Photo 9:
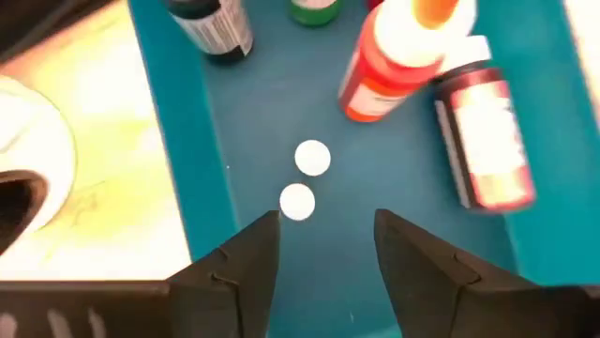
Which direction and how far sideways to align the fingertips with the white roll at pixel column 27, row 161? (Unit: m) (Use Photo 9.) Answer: 0.177 left
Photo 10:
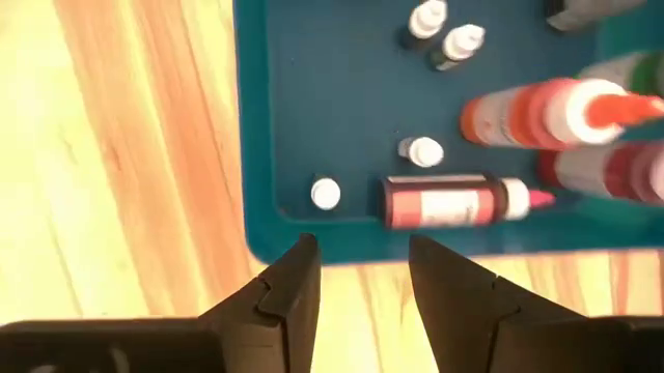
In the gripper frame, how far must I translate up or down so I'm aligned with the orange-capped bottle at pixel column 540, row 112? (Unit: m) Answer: 0.033 up
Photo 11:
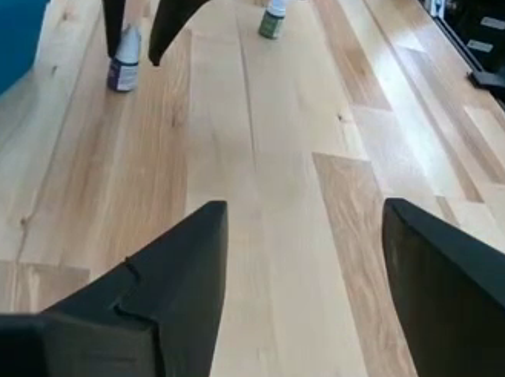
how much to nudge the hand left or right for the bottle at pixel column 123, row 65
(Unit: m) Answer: 0.104 left
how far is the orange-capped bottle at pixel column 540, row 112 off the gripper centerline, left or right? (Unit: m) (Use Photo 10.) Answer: 0.091 right
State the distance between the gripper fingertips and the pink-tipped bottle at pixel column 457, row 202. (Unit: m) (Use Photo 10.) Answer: 0.123
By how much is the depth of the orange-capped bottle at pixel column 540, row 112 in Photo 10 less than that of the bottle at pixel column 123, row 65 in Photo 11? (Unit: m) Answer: 0.166
